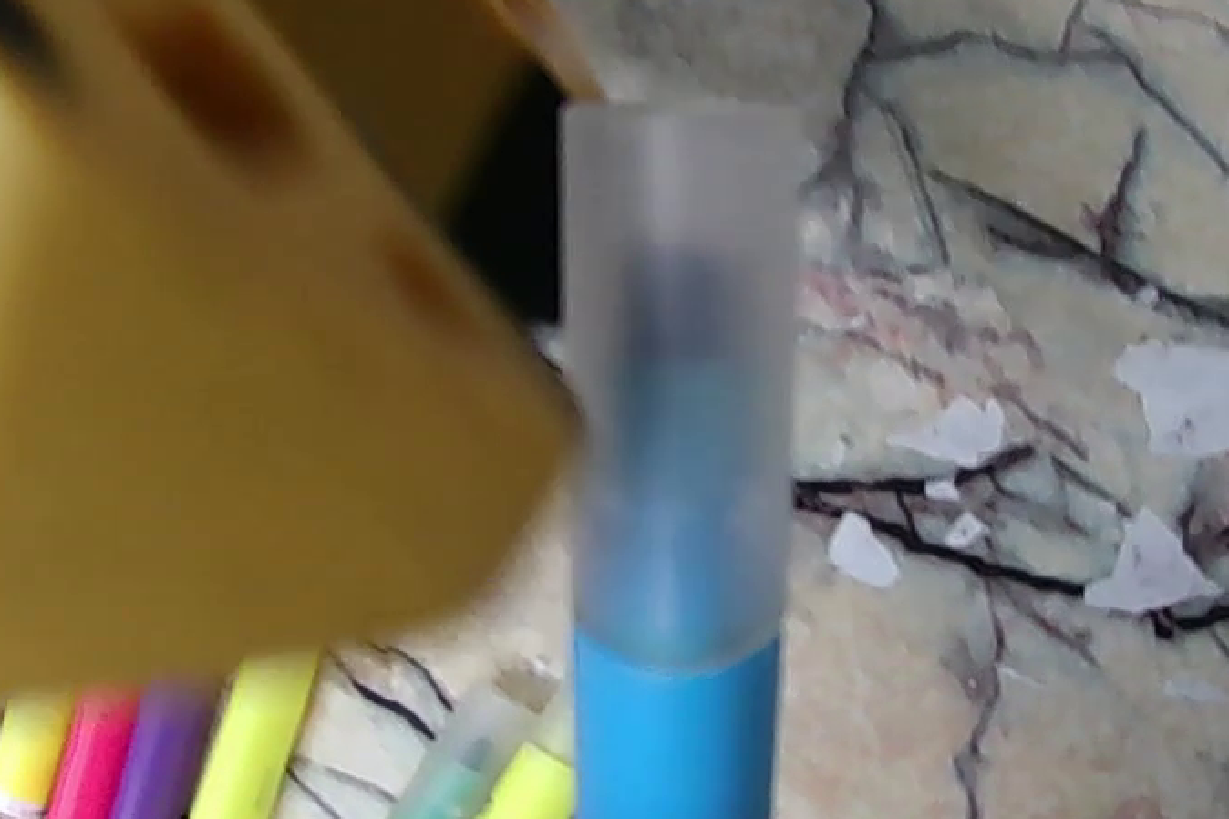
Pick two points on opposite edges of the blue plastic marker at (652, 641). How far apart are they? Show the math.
Actual size ≈ 1.3 cm
Edge pixels: (576, 640), (778, 643)
Size in the image = √((778 - 576)² + (643 - 640)²) = 202 px
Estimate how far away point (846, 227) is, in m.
0.26
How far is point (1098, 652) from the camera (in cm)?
21.0
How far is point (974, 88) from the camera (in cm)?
26.5
